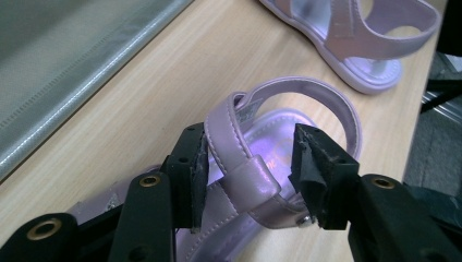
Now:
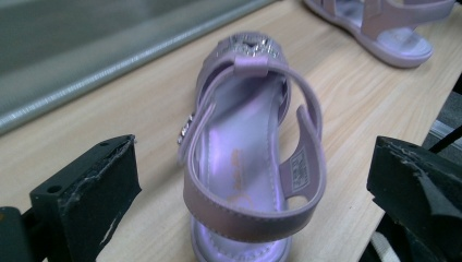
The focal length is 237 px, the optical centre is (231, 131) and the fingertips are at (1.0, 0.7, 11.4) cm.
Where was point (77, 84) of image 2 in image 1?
out of view
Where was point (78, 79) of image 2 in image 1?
out of view
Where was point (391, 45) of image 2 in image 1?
[360, 69]
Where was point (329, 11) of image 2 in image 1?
[284, 11]
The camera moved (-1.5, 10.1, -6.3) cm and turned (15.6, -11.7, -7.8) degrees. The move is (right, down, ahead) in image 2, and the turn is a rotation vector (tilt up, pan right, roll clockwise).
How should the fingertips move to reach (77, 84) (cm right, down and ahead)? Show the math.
Same point in image 1: out of view, so can't triangulate
Depth ≈ 18.6 cm
Right of the camera = (x − centre x) × depth / focal length = (77 − 231) × 18.6 / 237 = -12.1 cm
Down from the camera = (y − centre y) × depth / focal length = (84 − 131) × 18.6 / 237 = -3.7 cm
From the fingertips = (right, down, depth) − fingertips = (-12.1, -3.7, 18.6) − (1.0, 0.7, 11.4) = (-13.1, -4.4, 7.2) cm
Between the fingers? no
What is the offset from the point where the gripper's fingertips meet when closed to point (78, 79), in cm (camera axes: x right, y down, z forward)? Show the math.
Same point in image 1: out of view, so can't triangulate
Depth ≈ 19.0 cm
Right of the camera = (x − centre x) × depth / focal length = (78 − 231) × 19.0 / 237 = -12.3 cm
Down from the camera = (y − centre y) × depth / focal length = (79 − 131) × 19.0 / 237 = -4.2 cm
From the fingertips = (right, down, depth) − fingertips = (-12.3, -4.2, 19.0) − (1.0, 0.7, 11.4) = (-13.3, -4.9, 7.6) cm
Between the fingers? no
